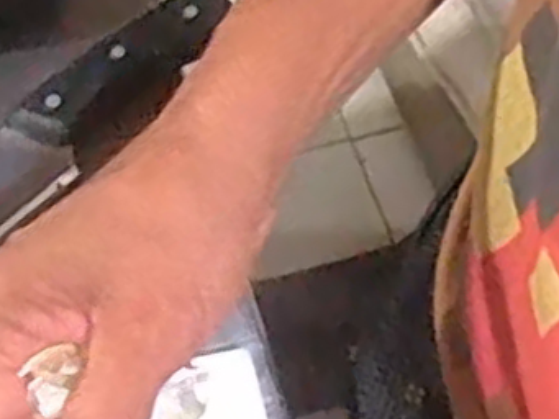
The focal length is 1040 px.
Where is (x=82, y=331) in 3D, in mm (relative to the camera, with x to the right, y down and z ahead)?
(-58, 36, 302)

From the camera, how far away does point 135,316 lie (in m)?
0.289

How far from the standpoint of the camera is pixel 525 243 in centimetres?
32.0

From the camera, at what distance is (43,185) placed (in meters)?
0.471

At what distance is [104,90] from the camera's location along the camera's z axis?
493mm

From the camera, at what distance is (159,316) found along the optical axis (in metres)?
0.290

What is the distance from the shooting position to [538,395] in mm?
319

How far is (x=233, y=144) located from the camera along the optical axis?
31.2cm

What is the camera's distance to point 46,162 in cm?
47.5

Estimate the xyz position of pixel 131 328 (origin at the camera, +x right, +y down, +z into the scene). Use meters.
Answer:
(-0.041, 0.033, 0.288)

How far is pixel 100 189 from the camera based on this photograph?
0.300 meters

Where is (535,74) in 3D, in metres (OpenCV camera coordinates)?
(0.078, -0.041, 0.329)
